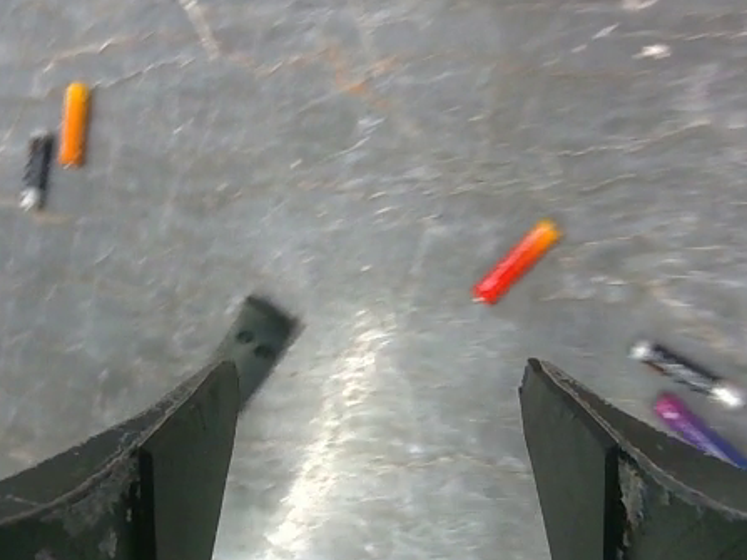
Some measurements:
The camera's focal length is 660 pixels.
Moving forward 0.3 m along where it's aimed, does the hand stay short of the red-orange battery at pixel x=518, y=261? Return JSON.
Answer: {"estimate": false}
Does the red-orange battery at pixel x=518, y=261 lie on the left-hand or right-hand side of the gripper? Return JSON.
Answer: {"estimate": "right"}
